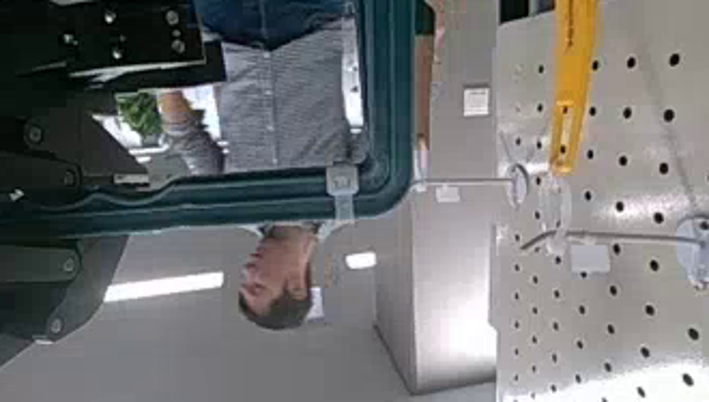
Say which is nearer to the lens: the surface at (585, 239) or the surface at (559, 282). Answer in a sentence. -> Comparing the surface at (585, 239) and the surface at (559, 282), the smaller distance from the camera belongs to the surface at (585, 239).
Say which is nearer to the lens: the surface at (114, 357) or the surface at (626, 37). Answer in a sentence. -> Comparing the surface at (114, 357) and the surface at (626, 37), the smaller distance from the camera belongs to the surface at (626, 37).
Say which is nearer to the lens: the surface at (203, 368) or the surface at (587, 282). Answer in a sentence. -> Comparing the surface at (203, 368) and the surface at (587, 282), the smaller distance from the camera belongs to the surface at (587, 282).
